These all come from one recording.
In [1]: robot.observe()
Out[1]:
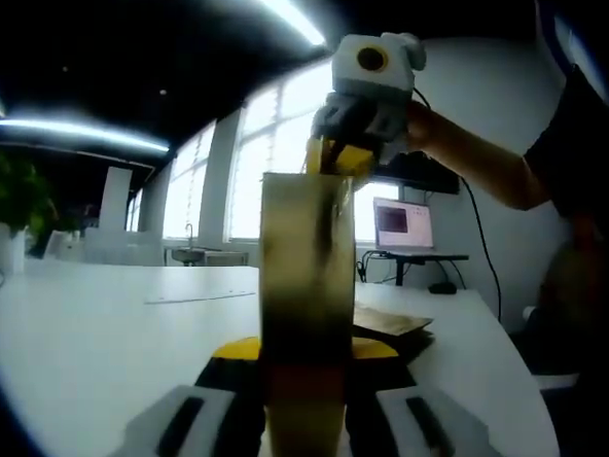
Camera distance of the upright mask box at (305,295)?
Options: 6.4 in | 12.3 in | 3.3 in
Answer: 3.3 in
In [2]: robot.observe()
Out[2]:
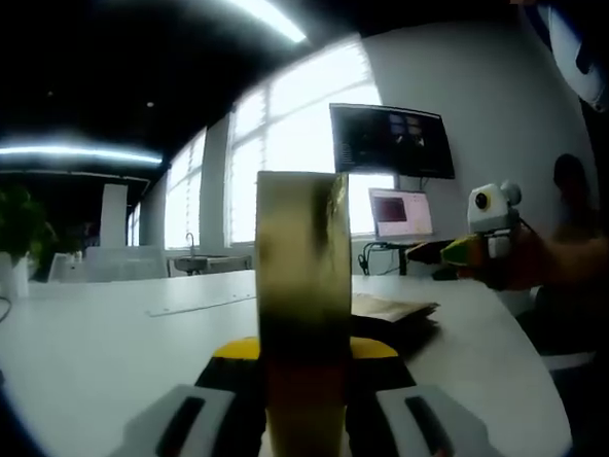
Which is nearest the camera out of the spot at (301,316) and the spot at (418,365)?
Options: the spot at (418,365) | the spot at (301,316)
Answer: the spot at (301,316)
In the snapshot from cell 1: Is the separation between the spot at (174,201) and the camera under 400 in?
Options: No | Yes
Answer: Yes
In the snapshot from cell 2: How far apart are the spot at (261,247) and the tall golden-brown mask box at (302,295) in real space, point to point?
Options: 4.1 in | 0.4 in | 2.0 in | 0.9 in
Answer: 0.9 in
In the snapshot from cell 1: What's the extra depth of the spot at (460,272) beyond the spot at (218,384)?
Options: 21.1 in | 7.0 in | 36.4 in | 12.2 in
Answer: 36.4 in
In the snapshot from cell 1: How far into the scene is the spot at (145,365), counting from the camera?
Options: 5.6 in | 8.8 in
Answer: 5.6 in
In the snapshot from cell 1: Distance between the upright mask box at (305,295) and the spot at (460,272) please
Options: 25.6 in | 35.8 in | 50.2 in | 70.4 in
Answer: 50.2 in
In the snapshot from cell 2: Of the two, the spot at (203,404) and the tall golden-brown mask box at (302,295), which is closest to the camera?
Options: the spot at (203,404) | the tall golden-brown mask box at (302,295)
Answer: the spot at (203,404)
